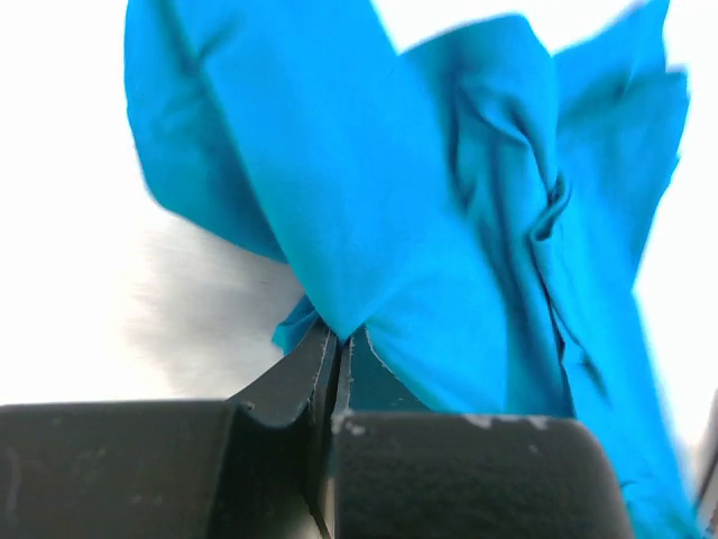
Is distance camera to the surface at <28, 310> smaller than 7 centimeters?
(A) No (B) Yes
A
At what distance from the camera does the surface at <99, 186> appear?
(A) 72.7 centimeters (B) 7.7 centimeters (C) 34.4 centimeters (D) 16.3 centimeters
D
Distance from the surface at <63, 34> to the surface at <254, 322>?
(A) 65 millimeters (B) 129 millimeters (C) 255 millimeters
B
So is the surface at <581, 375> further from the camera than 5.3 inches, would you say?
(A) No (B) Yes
B
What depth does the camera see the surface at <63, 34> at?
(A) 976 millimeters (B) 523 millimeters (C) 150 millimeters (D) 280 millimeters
C
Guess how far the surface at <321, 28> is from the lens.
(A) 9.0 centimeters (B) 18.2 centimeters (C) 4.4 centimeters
B
